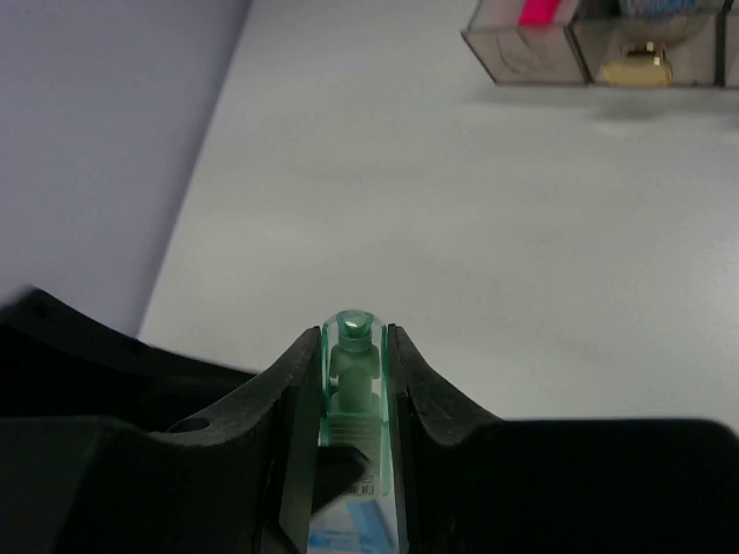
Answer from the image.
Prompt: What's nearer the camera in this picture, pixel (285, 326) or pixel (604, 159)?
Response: pixel (604, 159)

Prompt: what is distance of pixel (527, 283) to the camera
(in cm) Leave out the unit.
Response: 31.8

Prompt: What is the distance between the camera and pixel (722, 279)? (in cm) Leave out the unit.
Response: 25.1

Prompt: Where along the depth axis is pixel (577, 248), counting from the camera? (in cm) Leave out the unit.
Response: 30.3

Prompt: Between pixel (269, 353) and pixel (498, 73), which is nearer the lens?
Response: pixel (498, 73)

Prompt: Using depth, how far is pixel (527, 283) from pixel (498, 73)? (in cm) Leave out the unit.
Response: 17.5

